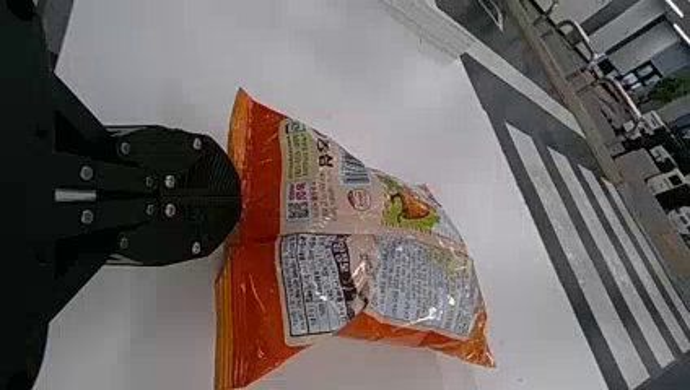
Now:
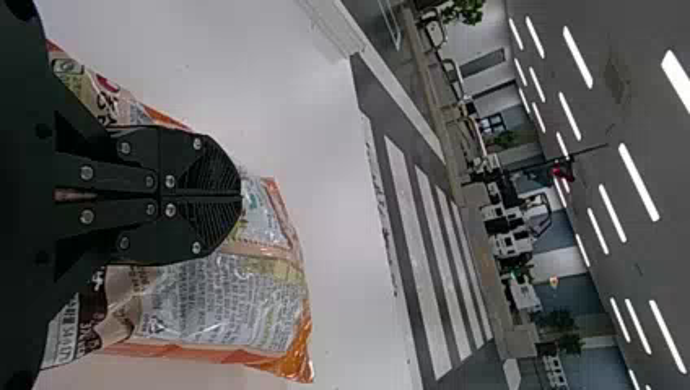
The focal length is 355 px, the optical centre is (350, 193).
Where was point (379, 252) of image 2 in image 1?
[534, 244]
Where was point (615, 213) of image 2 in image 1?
out of view
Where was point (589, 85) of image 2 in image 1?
out of view
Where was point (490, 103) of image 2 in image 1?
[633, 52]
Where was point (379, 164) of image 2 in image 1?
[506, 155]
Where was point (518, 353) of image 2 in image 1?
out of view
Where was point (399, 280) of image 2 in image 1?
[556, 276]
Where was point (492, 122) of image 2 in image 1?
[640, 75]
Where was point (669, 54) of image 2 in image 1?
out of view
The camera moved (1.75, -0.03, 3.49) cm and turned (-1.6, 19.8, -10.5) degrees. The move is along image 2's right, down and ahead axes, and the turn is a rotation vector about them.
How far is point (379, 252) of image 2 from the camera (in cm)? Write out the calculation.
Same point in image 1: (534, 244)
Lens distortion: small
Without the rotation = (534, 244) rotated by (1.6, -19.8, 10.5) degrees = (388, 248)
Parallax in x = 388 - 379 = 9 px, too small to triangulate
Estimated depth ≈ 54.7 cm
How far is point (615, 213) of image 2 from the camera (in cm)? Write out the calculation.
Same point in image 1: out of view, so can't triangulate
Estimated depth ≈ 706.4 cm
